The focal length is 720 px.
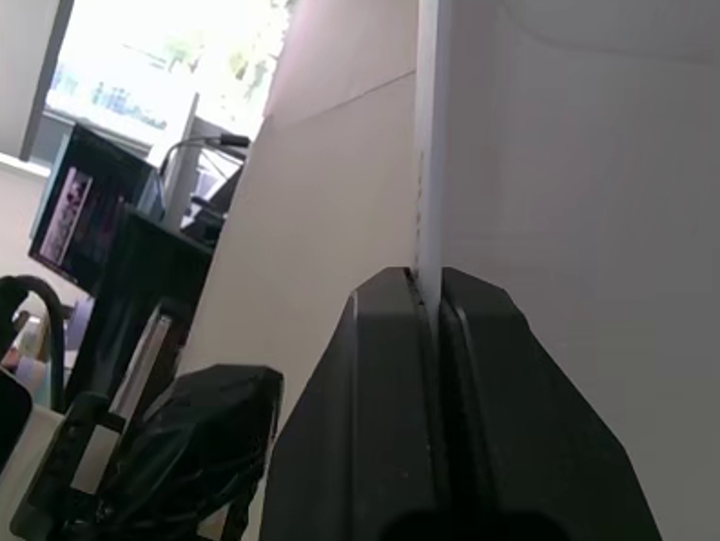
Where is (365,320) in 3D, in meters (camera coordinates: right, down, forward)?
(0.001, 0.005, 0.077)

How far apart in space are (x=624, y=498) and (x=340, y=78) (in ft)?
1.714

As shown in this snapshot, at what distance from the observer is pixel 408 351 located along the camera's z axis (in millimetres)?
72

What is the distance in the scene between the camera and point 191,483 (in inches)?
7.32

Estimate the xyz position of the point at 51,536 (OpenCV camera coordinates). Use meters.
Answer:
(-0.084, 0.072, 0.197)

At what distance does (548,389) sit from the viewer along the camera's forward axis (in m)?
0.069

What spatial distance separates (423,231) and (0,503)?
163mm

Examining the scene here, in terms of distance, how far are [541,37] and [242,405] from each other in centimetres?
11.6

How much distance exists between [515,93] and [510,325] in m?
0.057

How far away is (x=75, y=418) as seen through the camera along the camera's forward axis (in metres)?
0.205

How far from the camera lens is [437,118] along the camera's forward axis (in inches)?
3.51

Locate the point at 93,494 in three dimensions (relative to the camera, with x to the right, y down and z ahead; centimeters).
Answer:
(-7.3, 6.1, 19.8)

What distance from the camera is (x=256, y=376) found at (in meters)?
0.189

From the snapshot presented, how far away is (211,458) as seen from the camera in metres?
0.186

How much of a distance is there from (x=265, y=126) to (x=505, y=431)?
0.680 meters

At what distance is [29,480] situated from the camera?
199 millimetres

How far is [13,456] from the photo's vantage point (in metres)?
0.198

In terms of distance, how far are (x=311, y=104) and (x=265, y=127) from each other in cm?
12.3
